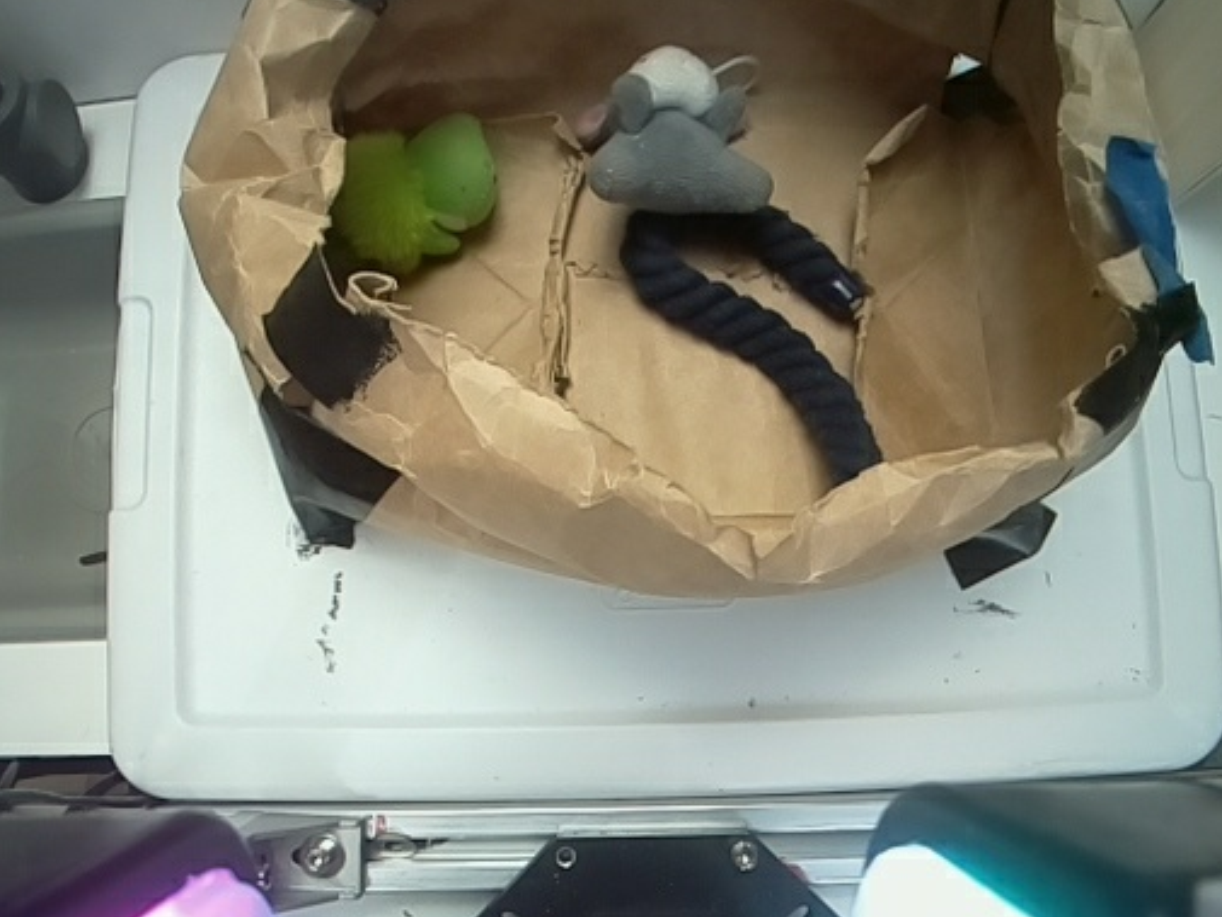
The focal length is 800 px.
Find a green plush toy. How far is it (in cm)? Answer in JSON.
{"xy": [414, 194], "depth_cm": 27.4}
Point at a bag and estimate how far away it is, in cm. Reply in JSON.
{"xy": [494, 405], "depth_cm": 17.9}
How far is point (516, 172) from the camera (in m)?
0.301
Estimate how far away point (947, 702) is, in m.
0.285
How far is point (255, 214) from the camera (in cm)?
19.1
